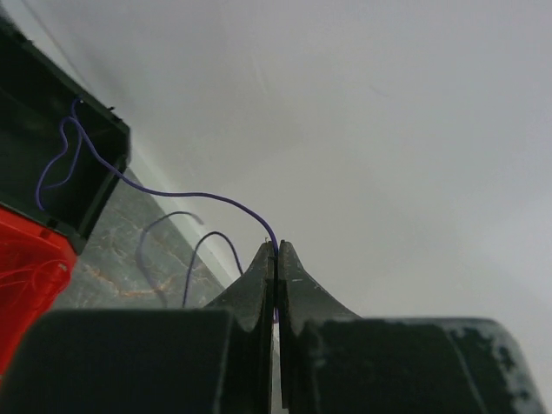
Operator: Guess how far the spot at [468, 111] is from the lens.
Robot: 0.27 m.
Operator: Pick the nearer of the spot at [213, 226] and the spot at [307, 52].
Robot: The spot at [307, 52].
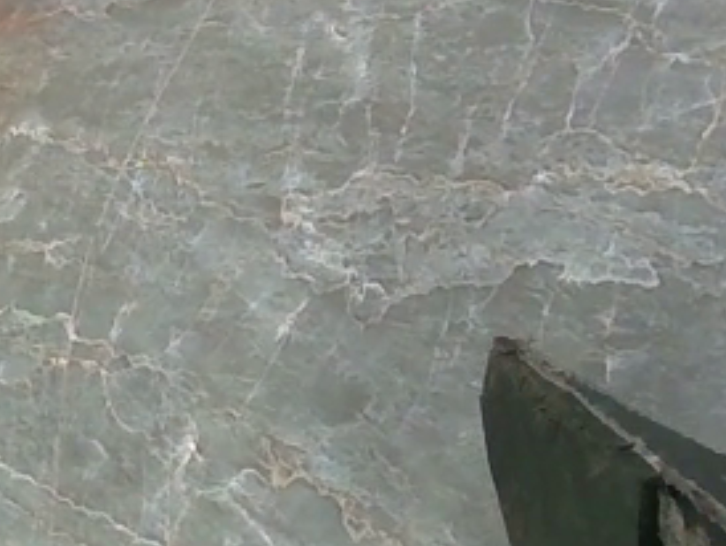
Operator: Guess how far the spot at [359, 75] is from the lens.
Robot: 0.27 m.
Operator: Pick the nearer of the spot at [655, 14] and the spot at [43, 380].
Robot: The spot at [655, 14].
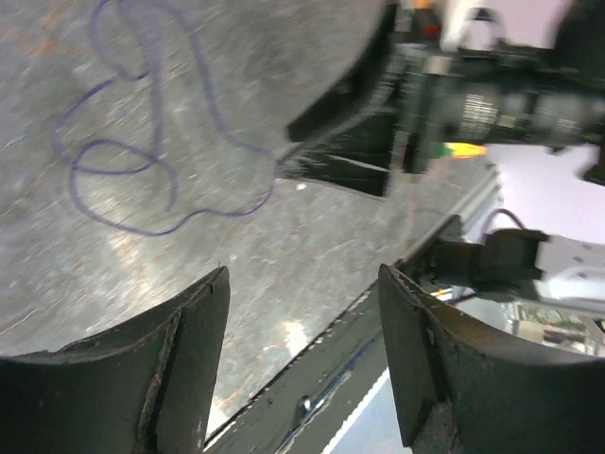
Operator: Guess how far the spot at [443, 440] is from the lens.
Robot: 0.08 m.
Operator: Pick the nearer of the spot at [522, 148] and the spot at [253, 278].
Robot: The spot at [253, 278].
